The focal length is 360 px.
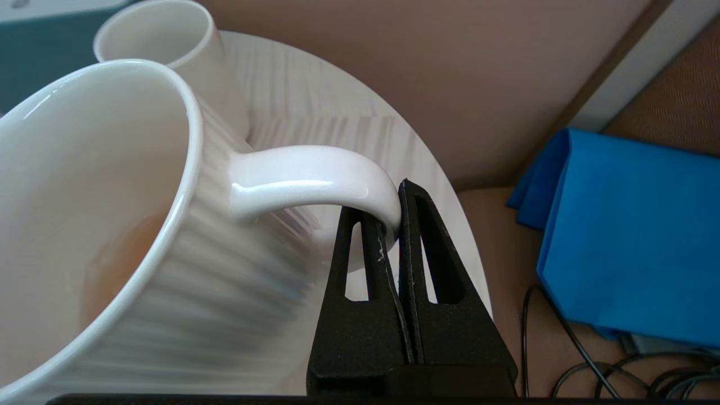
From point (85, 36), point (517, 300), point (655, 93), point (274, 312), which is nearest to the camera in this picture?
point (274, 312)

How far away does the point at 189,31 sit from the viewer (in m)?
0.256

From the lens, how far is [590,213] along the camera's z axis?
0.439 meters

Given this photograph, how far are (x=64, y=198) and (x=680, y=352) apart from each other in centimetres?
63.8

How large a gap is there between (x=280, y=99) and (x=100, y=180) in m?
0.217

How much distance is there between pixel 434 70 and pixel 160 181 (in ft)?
1.300

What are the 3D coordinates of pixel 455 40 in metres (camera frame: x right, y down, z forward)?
(0.109, -0.190, 0.420)

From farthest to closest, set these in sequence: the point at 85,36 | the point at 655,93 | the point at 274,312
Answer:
the point at 655,93, the point at 85,36, the point at 274,312

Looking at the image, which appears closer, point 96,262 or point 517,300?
point 96,262

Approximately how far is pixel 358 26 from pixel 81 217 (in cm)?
35.8

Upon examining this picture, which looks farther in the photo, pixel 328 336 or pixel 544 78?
pixel 544 78

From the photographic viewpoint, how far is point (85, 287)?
0.132 meters

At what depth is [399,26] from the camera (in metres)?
0.407

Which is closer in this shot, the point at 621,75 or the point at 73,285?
the point at 73,285

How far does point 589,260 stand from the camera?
0.441m

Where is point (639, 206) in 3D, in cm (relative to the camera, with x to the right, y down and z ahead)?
(33.9, 0.3, 43.8)

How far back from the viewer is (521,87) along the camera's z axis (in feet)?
1.576

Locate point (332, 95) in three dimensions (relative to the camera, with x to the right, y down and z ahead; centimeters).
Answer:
(-2.7, -9.8, 32.9)

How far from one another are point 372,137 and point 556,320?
420mm

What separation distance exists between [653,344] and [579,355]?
88mm

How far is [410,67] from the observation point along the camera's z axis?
0.459 metres

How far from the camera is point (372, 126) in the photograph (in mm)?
309

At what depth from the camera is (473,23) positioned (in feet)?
1.314
